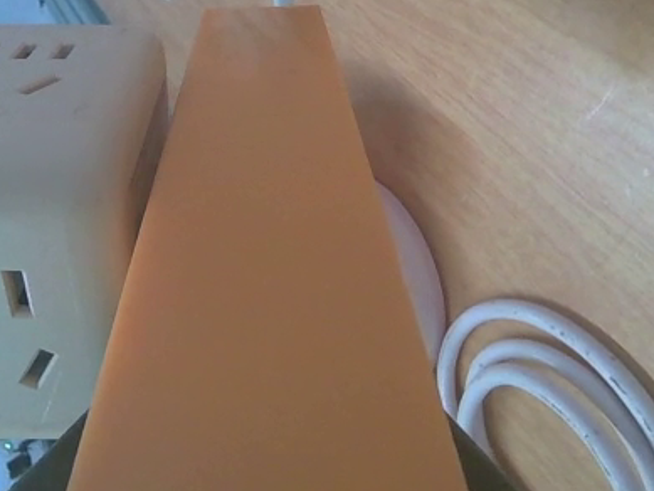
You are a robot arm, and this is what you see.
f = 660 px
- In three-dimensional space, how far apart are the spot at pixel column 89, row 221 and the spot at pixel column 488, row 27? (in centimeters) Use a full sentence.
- From the spot at pixel column 89, row 221 to the spot at pixel column 488, row 27 it is 16.5 centimeters.
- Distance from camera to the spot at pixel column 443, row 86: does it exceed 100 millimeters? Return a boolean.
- True
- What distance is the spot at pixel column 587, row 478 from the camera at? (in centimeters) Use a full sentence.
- The spot at pixel column 587, row 478 is at a depth of 24.2 centimeters.
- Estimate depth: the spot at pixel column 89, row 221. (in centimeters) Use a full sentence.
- The distance between the lens and the spot at pixel column 89, row 221 is 9.2 centimeters.
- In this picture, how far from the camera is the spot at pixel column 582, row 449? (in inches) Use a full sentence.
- Seen from the camera, the spot at pixel column 582, row 449 lies at a depth of 9.4 inches.
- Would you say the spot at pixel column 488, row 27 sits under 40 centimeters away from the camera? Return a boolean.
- True
